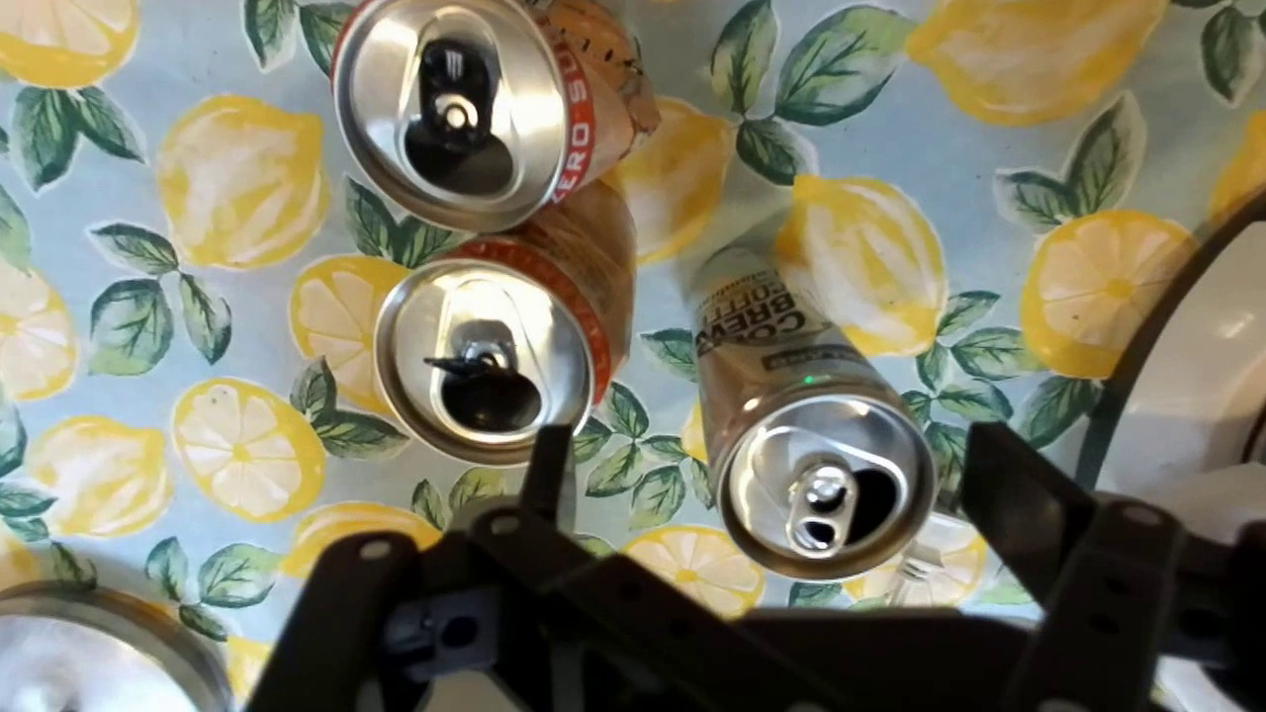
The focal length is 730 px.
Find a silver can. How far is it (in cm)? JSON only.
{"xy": [819, 456], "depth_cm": 17.7}
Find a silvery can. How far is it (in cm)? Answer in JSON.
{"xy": [490, 112], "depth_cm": 15.7}
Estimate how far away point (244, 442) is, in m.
0.358
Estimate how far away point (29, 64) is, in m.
0.295
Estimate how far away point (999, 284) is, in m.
0.312
